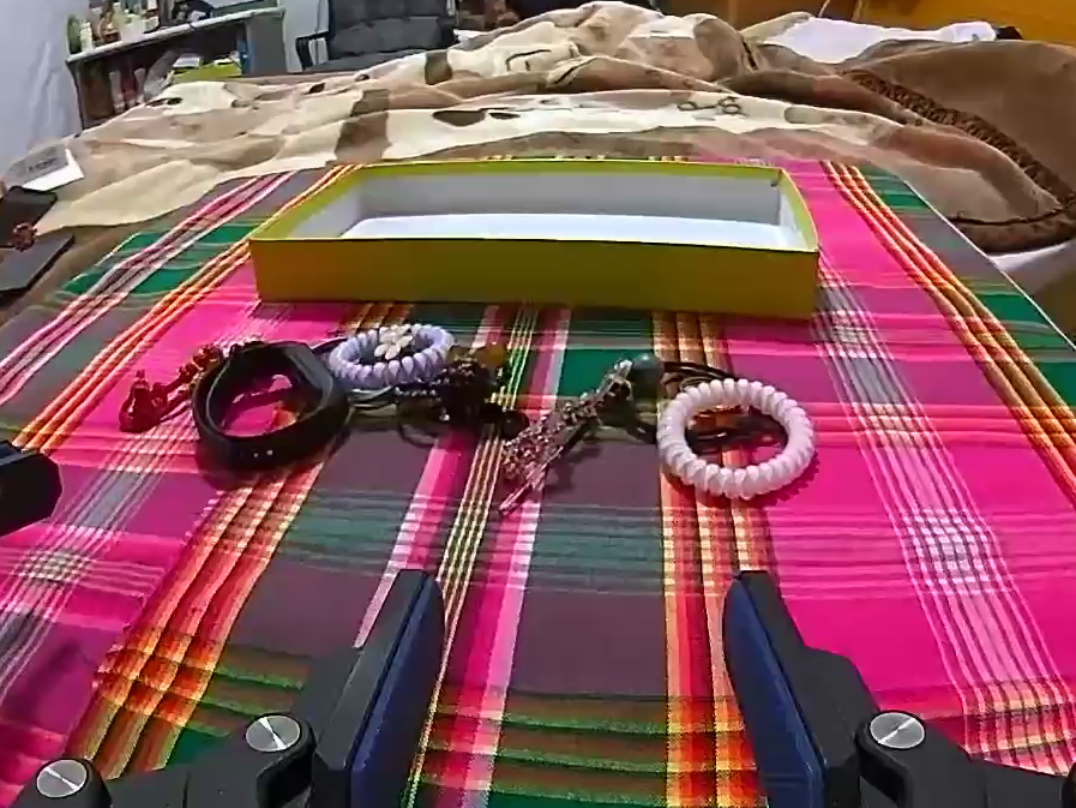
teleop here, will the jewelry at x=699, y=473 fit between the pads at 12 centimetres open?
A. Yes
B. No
A. Yes
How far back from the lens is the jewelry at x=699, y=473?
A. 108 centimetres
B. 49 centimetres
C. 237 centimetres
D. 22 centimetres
D. 22 centimetres
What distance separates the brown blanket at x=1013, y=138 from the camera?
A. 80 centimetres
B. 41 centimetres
A. 80 centimetres
